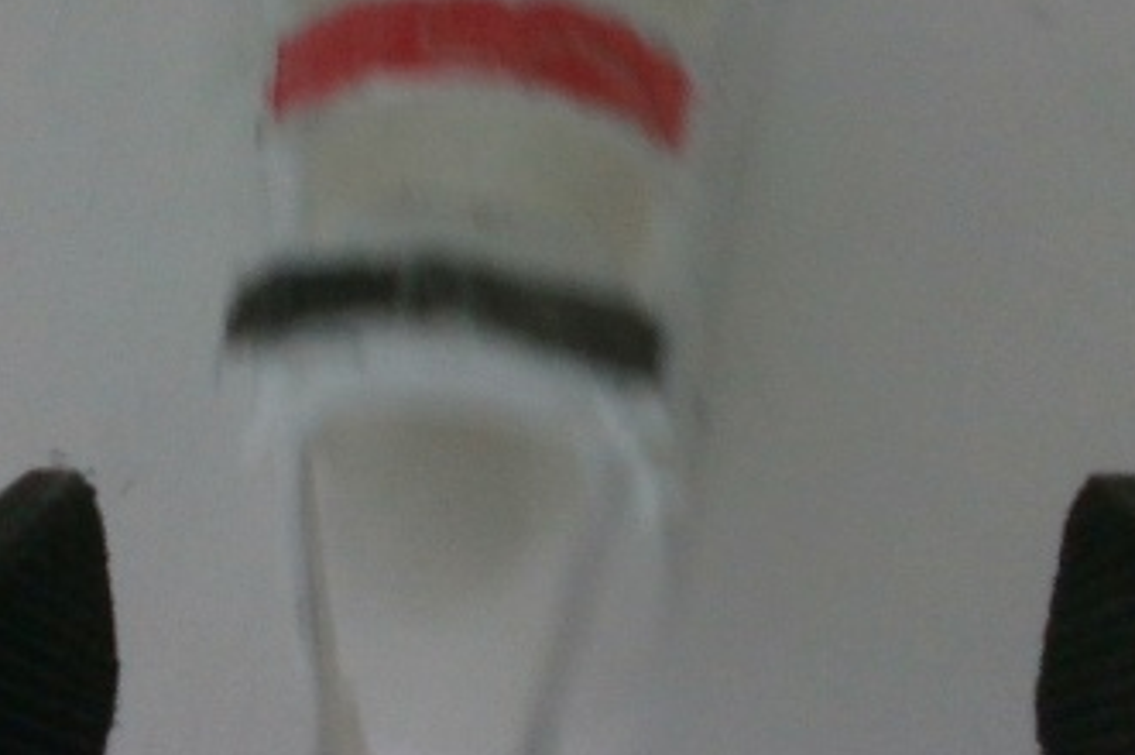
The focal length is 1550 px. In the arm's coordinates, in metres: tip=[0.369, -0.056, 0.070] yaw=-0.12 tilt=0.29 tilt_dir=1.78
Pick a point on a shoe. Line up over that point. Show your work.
Shoe: pixel (488, 159)
Spot straight below the gripper: (585, 459)
Gap right in the image ≈ -0.010 m
Gap up in the image ≈ 0.033 m
Image right, in the arm's axes = (cos(yaw), sin(yaw)) = (cos(-0.12), sin(-0.12)) = (0.993, -0.120)
Image up, in the arm's axes = (-sin(yaw), cos(yaw)) = (0.120, 0.993)
Move = gap right × image right + gap up × image up = -0.010 × (0.993, -0.120) + 0.033 × (0.120, 0.993) = (-0.006, 0.034) m
New position = tip + move = (0.369, -0.056) + (-0.006, 0.034) = (0.363, -0.022) m
Length of the move = √((-0.006)² + 0.034²) = 0.035 m
Already lined up (within 0.02 m)? 0.035 ≥ 0.02, so no
